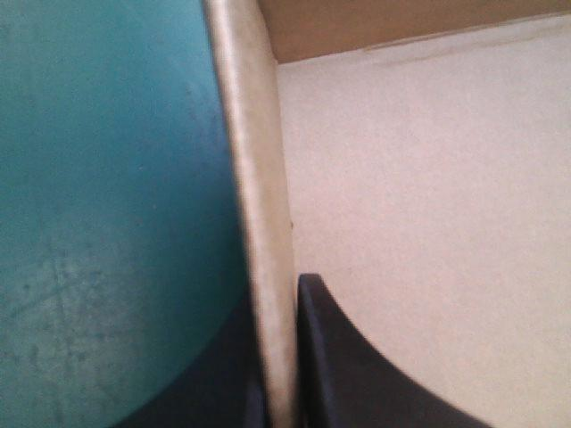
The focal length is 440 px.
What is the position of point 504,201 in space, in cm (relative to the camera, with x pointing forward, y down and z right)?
(17.3, 0.4, 8.6)

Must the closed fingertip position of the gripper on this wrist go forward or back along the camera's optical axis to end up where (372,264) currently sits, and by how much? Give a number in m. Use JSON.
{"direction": "forward", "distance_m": 0.055}

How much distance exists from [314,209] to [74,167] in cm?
9.5

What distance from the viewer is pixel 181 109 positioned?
0.569 ft

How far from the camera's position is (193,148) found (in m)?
0.17

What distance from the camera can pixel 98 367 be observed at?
17.3cm

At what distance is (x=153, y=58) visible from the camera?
173 millimetres

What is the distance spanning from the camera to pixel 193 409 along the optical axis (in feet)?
0.20

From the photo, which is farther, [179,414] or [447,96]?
[447,96]

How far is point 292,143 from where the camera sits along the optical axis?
174 millimetres

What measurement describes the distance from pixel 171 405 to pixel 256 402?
0.01m

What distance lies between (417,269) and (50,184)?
0.15m

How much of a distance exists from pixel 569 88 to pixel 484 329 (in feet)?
0.32

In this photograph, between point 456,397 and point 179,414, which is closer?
point 179,414

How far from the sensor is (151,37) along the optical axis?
17.3cm

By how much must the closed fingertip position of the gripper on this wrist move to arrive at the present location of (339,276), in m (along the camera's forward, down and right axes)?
(0.054, 0.002, 0.021)

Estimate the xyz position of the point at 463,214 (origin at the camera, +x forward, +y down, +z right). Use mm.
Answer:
(174, 9, 71)

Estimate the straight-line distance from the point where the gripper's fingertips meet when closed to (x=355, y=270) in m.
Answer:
0.06

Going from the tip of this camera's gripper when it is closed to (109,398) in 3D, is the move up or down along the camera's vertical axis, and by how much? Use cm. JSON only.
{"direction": "down", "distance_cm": 4.9}

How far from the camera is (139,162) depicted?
17.3cm

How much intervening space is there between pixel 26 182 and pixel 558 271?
0.21 meters

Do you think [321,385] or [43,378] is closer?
[321,385]

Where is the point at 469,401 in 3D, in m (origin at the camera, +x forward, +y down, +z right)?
(0.176, 0.083, 0.074)

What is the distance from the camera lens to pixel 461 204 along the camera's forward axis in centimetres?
17.3

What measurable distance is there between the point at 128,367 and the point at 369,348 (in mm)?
126
